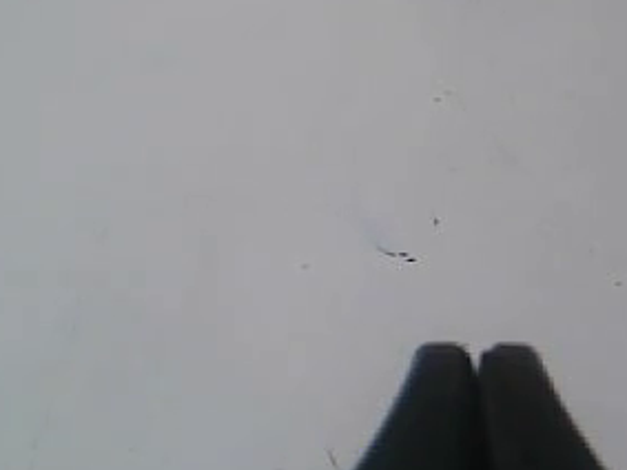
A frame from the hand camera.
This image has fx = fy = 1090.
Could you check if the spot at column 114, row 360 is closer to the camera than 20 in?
yes
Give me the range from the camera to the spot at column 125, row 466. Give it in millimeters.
roughly 308 mm
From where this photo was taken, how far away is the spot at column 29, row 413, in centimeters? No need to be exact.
roughly 33 cm
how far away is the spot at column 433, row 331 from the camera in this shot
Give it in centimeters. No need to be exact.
roughly 30 cm
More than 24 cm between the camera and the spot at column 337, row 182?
yes
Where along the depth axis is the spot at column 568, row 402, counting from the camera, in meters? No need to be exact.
roughly 0.27 m
